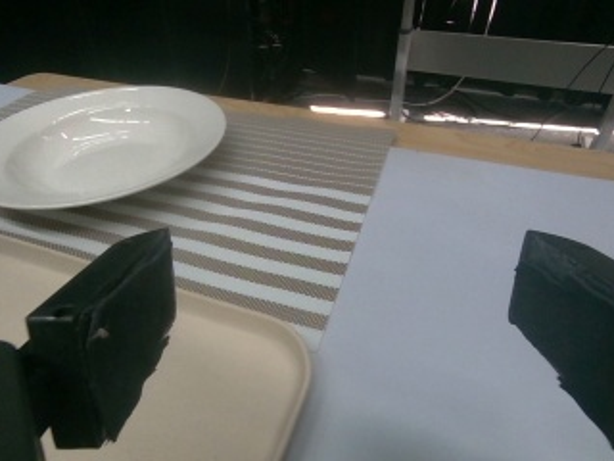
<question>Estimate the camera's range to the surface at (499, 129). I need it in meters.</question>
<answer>1.725 m</answer>
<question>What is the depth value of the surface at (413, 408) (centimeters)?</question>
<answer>20.3 cm</answer>
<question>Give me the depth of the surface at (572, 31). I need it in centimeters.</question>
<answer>161.1 cm</answer>
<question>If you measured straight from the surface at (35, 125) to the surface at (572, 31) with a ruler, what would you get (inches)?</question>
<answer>74.6 in</answer>
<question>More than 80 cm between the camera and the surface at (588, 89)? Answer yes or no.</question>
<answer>yes</answer>
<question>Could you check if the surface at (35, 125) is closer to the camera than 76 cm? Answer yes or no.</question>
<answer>yes</answer>
